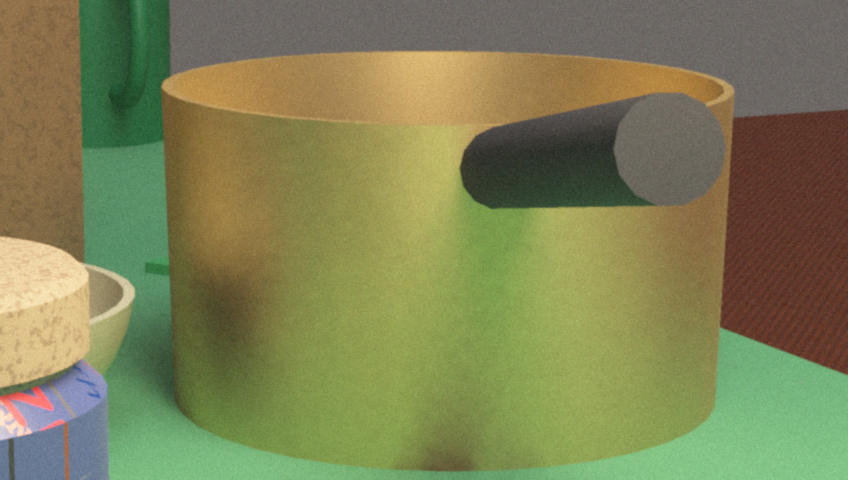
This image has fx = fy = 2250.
Pixel <789, 284> and the pot at <428, 263> differ in depth, and the closer of them is the pot at <428, 263>.
By my estimate, pixel <207, 199> is 0.63 meters from the camera.
Along the camera's viewing axis, pixel <840, 277> is 4.35 meters out.
Measured from the camera, pixel <437, 253> is 0.60 meters away.
The range from the camera to pixel <698, 340> is 0.64 meters.
